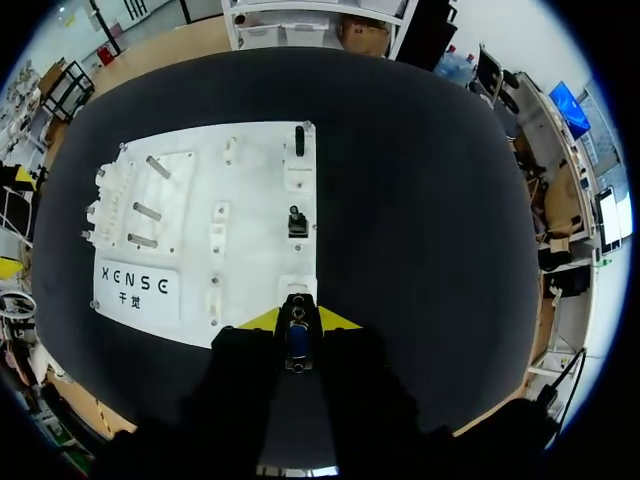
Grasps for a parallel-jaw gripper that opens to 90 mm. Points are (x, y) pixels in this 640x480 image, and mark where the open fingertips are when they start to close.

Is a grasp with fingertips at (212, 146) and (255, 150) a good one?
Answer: Yes

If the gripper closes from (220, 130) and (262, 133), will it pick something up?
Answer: No

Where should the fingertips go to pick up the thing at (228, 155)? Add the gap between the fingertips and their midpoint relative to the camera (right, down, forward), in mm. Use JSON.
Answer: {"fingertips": [[221, 146], [245, 152]], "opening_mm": 33, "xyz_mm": [-84, -95, 212]}

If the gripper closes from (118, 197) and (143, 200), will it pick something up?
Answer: No

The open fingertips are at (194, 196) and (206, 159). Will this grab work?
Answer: No

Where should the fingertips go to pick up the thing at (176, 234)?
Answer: [[137, 218], [190, 184]]

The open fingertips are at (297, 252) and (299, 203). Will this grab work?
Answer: Yes

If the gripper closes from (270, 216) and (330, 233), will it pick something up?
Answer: Yes

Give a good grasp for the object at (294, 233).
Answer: [[276, 227], [319, 227]]

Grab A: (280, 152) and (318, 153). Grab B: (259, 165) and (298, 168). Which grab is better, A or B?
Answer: A

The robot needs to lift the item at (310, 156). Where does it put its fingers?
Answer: [[279, 144], [319, 159]]

